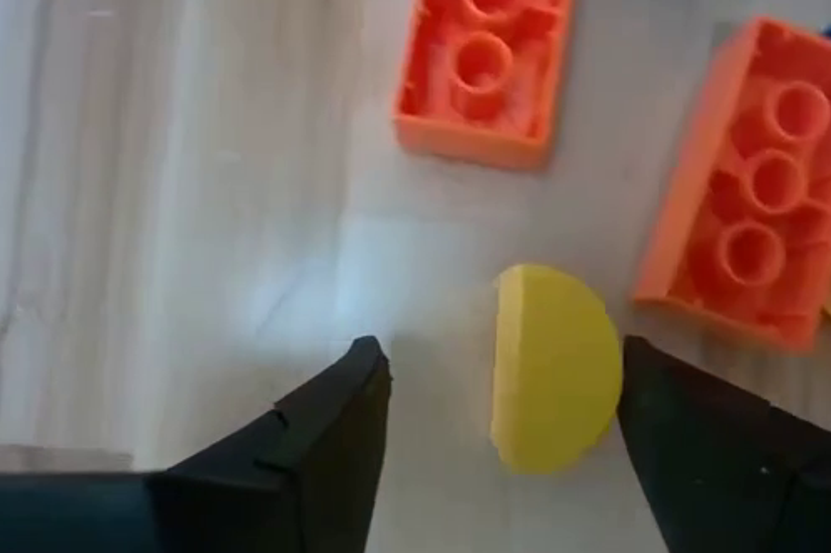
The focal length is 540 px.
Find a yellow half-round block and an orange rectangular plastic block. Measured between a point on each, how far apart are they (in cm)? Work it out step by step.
Yellow half-round block: at (557, 373), depth ≈ 9.7 cm
Orange rectangular plastic block: at (776, 151), depth ≈ 11.1 cm
Difference in the image plane ≈ 6.5 cm
Depth difference = 11.1 - 9.7 = 1.4 cm
Distance = √(difference in the image plane² + depth difference²) = √(6.5² + 1.4²) = 6.6 cm
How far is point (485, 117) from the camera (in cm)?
11.3
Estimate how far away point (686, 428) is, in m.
0.08
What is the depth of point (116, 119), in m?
0.13
